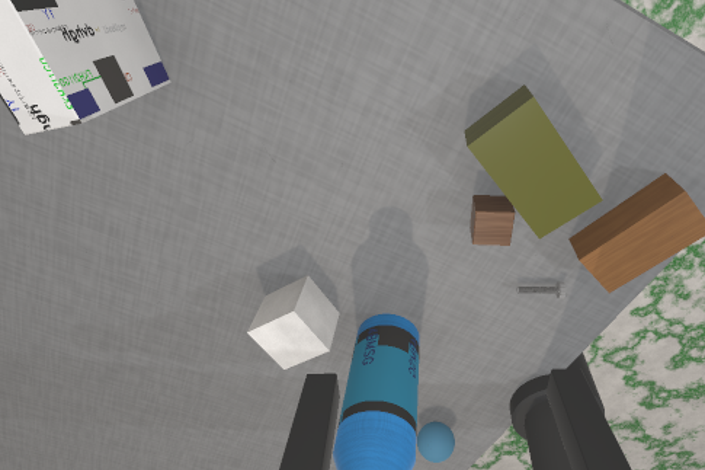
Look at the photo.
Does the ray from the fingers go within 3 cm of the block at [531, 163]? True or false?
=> false
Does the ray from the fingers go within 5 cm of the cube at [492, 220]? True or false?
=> false
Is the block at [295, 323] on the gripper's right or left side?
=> left
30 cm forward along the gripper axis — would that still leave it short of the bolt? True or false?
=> false
